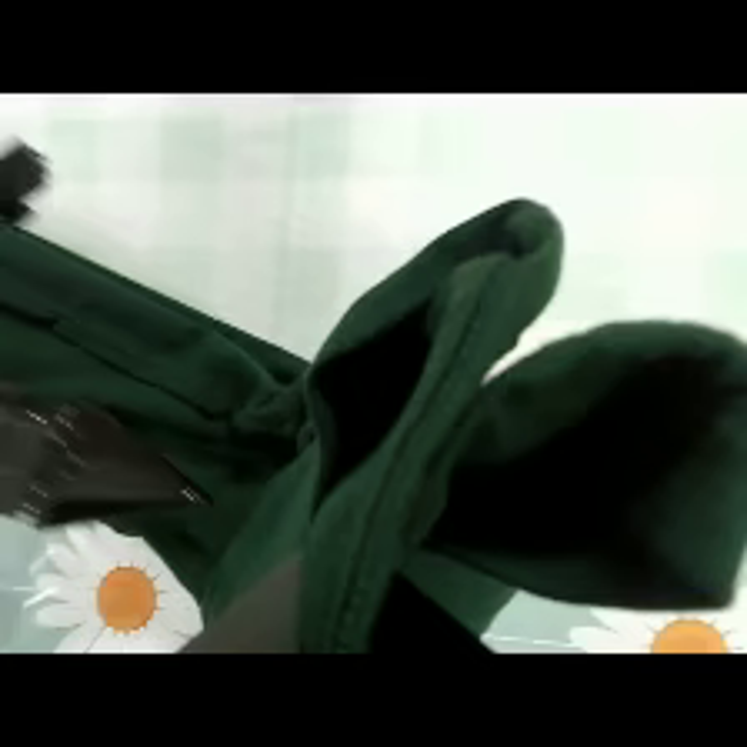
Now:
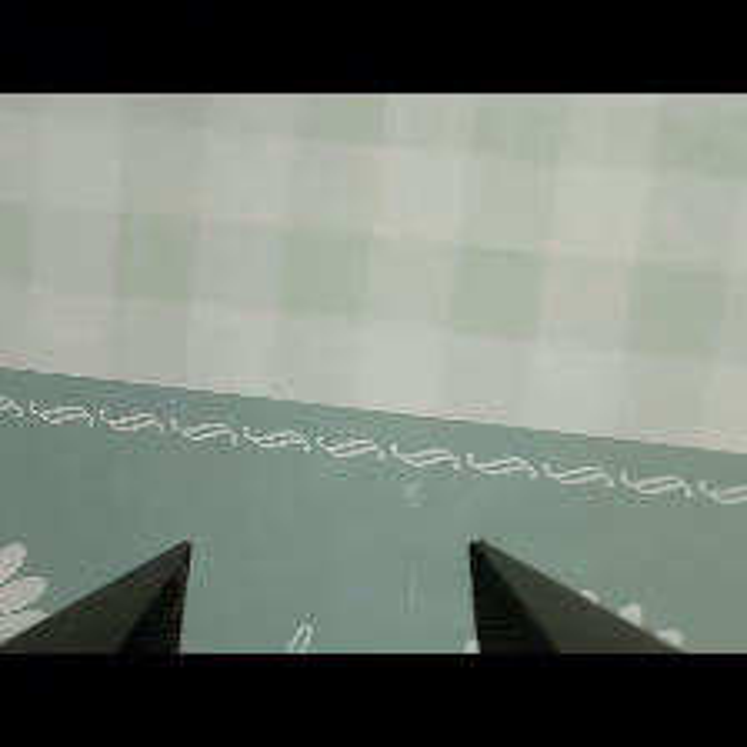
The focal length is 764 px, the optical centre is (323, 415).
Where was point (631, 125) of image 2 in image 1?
out of view
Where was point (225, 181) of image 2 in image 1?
[361, 205]
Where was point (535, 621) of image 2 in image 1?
on the gripper
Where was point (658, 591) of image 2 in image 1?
out of view
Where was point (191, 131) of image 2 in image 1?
[334, 169]
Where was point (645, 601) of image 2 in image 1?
out of view
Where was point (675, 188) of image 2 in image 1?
out of view
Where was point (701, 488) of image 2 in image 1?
out of view
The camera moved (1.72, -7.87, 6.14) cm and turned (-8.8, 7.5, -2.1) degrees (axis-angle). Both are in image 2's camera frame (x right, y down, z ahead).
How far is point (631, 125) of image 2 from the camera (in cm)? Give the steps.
In image 1: out of view, so can't triangulate
Depth ≈ 34.2 cm
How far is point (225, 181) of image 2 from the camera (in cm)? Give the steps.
In image 1: (361, 205)
Lens distortion: small
With the camera's turn undone = (361, 205) rotated by (8.8, -7.5, 2.1) degrees = (270, 71)
Shift in y = 71 - 181 = -110 px
Pixels from centre = 71 - 415 = -344 px
Depth = (focal length * move down - pixels from centre * move ahead) / shift = (764 * (-7.87) - (-344) * 6.14) / (-110) = (-6012.68 - (-2112.16)) / (-110) = -3900.52 / (-110) = 35.5 cm
